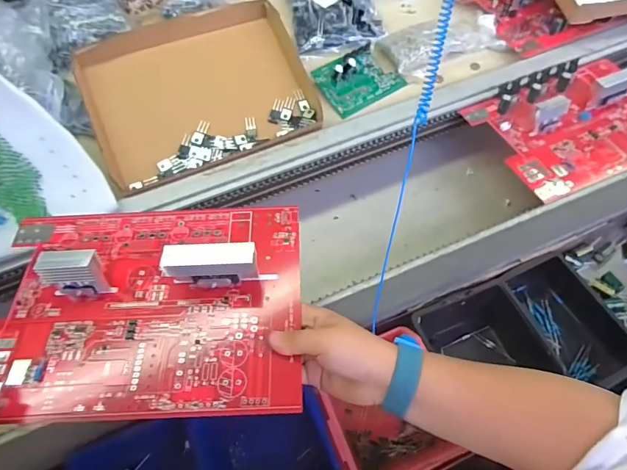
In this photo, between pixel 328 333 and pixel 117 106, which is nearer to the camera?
pixel 328 333

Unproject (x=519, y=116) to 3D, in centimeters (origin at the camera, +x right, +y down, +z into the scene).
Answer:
(31.6, -18.2, 63.6)

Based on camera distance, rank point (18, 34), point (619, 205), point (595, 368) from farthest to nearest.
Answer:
point (18, 34) → point (619, 205) → point (595, 368)

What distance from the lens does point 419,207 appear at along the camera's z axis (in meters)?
0.69

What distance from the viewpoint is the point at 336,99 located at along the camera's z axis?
68.3 centimetres

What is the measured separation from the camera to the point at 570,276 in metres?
0.52

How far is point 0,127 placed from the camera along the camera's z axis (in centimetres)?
57.9

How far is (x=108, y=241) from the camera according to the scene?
0.41 m

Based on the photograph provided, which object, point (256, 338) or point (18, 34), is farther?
point (18, 34)

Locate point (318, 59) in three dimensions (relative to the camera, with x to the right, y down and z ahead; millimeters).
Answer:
(9, -313, 740)

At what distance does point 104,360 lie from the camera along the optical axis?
0.35 metres

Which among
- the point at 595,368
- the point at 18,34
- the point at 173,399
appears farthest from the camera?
the point at 18,34

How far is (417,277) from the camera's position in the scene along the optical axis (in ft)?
1.62

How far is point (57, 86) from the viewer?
66.4 centimetres

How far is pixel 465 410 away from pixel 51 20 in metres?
0.84

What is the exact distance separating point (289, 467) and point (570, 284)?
40.3cm

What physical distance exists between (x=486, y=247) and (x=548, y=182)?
0.498ft

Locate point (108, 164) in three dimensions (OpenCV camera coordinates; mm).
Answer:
(-299, -102, 606)

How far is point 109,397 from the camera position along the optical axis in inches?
12.85

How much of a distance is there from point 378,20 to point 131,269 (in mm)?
626

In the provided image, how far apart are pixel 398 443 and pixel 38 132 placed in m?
0.60

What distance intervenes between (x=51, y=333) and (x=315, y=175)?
40.1 cm

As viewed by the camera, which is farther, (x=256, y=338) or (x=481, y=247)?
(x=481, y=247)
